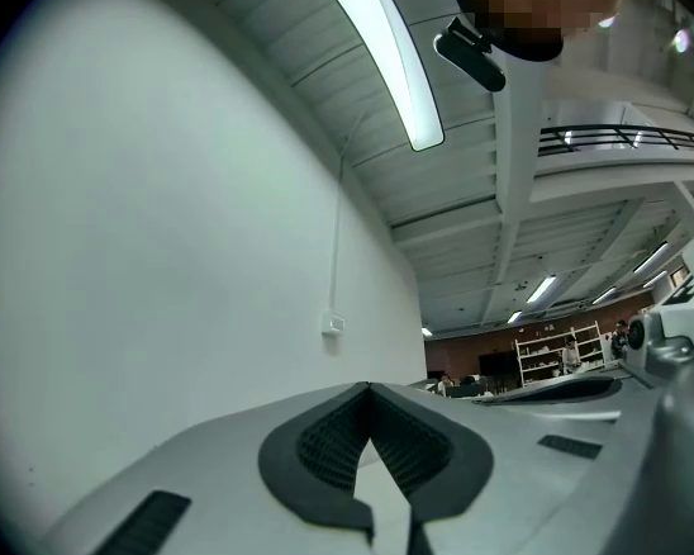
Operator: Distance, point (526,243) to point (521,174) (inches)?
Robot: 61.1 inches
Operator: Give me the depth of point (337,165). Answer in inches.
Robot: 45.0 inches
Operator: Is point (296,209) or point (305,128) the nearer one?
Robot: point (296,209)
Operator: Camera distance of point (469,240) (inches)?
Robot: 80.7 inches
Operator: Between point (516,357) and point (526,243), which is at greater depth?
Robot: point (516,357)
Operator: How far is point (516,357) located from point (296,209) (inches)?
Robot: 238.6 inches
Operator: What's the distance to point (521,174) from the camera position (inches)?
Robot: 38.5 inches
